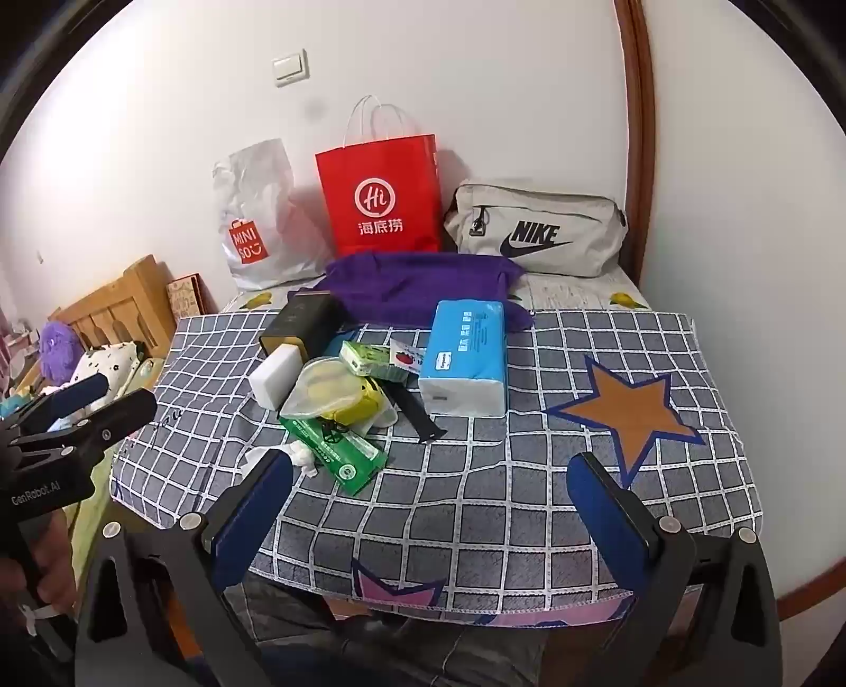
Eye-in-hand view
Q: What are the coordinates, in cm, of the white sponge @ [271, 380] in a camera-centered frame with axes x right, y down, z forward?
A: -19.4, 2.5, 36.5
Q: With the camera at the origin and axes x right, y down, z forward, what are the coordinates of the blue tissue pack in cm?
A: 3.3, 1.4, 32.7
